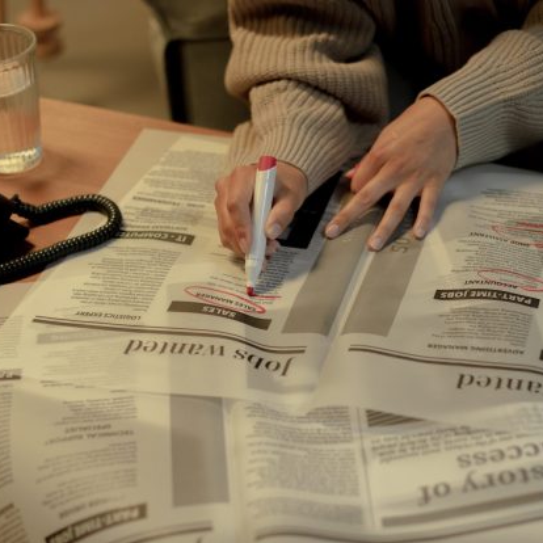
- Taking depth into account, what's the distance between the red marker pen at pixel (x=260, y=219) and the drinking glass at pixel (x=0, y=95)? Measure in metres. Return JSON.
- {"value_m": 0.27}
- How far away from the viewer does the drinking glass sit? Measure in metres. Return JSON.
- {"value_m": 1.30}
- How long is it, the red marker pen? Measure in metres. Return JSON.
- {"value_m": 0.12}
